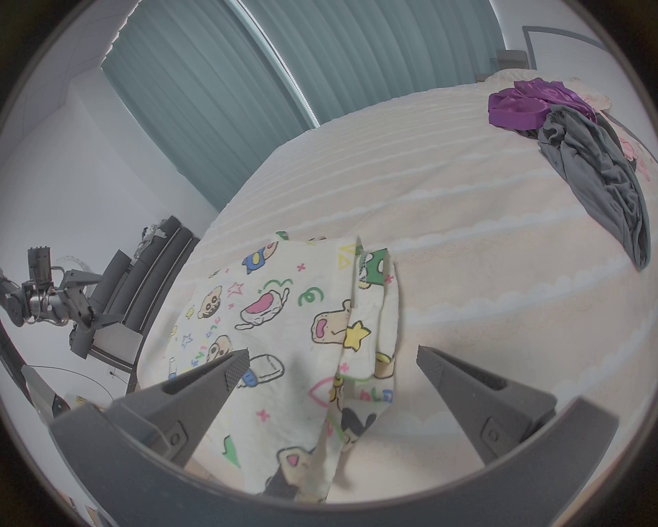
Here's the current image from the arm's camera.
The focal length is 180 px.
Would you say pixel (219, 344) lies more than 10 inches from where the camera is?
No.
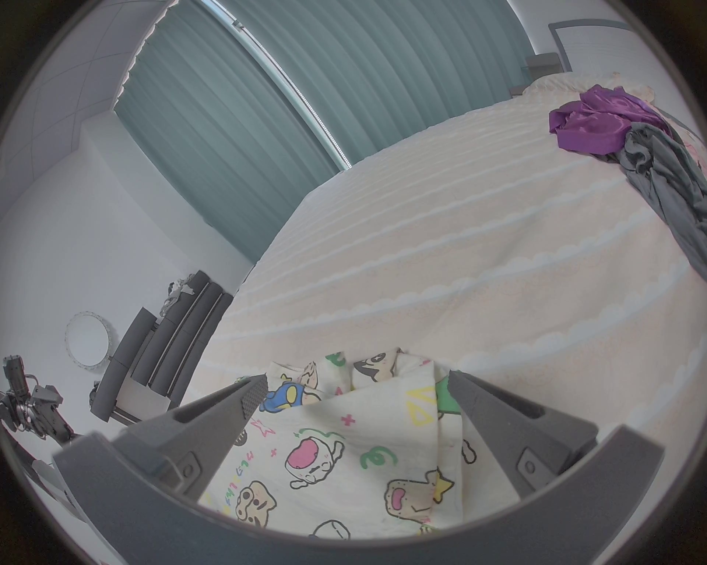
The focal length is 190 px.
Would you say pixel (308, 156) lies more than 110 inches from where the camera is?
No.
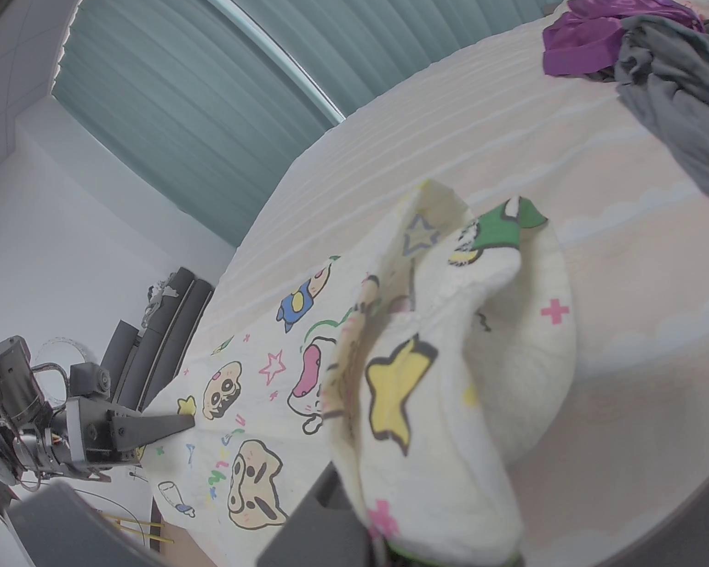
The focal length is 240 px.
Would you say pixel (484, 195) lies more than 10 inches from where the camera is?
No.
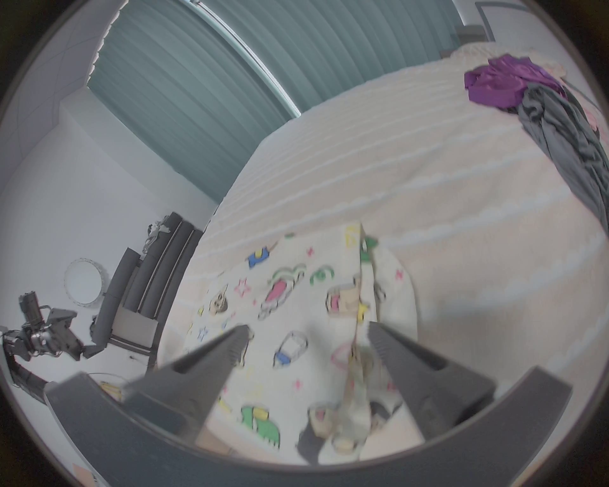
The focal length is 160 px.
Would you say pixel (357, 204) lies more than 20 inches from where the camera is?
No.
